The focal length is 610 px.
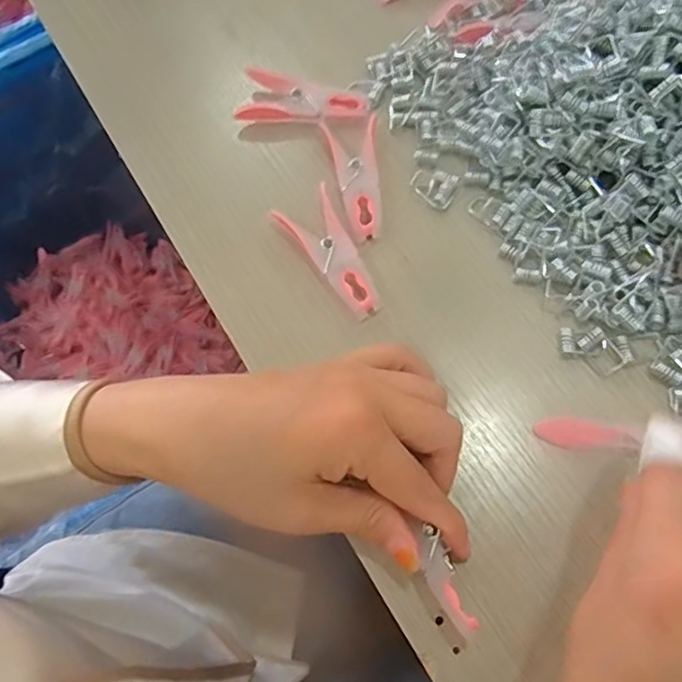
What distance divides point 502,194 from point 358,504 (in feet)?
0.62

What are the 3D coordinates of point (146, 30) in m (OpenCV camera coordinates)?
(-0.142, -0.228, 0.452)

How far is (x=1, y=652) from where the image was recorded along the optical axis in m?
0.22

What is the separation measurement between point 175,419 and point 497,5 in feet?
1.06

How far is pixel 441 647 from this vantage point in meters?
0.26

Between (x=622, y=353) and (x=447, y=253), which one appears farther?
(x=447, y=253)

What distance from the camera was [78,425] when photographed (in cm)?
26.9

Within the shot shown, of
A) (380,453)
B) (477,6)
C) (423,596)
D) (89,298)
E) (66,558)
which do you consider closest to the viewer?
(380,453)

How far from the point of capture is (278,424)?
0.24 meters

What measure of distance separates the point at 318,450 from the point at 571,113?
0.721ft

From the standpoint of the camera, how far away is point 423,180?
33.8cm

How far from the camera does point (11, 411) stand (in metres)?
0.29

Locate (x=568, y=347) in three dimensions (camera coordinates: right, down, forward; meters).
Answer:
(0.113, 0.003, 0.297)

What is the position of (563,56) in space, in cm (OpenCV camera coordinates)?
(12.0, -15.4, 32.1)

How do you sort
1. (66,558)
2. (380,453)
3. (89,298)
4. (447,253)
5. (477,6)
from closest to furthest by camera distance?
(380,453) → (447,253) → (477,6) → (66,558) → (89,298)

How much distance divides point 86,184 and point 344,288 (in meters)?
0.84

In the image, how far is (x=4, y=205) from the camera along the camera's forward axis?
98.5 cm

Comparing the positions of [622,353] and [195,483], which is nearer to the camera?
[195,483]

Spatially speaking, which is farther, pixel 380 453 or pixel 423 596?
pixel 423 596

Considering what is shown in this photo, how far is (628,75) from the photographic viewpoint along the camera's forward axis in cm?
30.1

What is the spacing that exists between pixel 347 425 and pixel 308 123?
0.684 feet

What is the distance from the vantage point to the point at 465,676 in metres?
0.26

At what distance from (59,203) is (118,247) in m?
0.11
